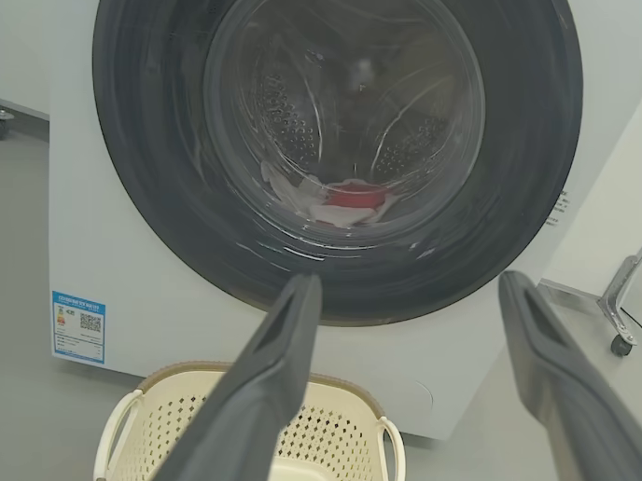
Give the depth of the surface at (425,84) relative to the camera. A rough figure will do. 48 centimeters
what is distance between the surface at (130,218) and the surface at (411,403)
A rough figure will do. 44 centimeters
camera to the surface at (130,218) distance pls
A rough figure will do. 55 centimeters
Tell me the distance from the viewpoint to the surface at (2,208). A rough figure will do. 99 centimeters
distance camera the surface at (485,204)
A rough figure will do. 47 centimeters
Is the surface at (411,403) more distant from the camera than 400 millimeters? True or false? True
